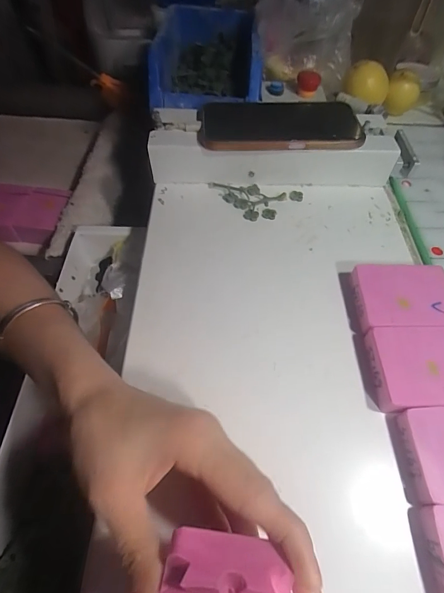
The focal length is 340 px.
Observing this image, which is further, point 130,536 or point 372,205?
point 372,205

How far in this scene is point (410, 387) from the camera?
225 mm

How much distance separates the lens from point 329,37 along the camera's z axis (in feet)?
1.25

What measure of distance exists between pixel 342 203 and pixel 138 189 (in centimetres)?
29.3

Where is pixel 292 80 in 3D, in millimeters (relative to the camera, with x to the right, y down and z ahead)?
(91, -275, 410)

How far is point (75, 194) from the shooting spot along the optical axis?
449 mm

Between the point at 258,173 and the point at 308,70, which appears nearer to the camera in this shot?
the point at 258,173

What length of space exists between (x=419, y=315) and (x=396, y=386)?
6.2 centimetres

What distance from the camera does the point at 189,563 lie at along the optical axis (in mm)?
139

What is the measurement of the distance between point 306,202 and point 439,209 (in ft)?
0.45

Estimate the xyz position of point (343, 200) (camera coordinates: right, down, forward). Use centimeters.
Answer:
(13.0, -10.3, 34.8)

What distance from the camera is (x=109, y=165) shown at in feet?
1.55

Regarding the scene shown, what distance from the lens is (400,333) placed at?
24.4 centimetres

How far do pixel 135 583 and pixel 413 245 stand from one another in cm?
32.9

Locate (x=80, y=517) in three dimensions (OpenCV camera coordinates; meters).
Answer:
(-0.113, 0.178, 0.293)

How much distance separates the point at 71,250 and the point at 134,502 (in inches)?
11.65

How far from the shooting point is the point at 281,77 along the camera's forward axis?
0.41 m

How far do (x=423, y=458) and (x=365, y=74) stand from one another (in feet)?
1.41

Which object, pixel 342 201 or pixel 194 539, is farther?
pixel 342 201

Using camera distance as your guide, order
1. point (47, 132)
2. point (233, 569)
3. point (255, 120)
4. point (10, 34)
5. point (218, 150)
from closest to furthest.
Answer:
point (233, 569), point (218, 150), point (255, 120), point (47, 132), point (10, 34)

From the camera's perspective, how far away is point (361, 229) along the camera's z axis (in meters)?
0.33

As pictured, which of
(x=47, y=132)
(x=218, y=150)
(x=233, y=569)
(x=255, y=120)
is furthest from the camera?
(x=47, y=132)

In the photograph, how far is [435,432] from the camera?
21.3cm
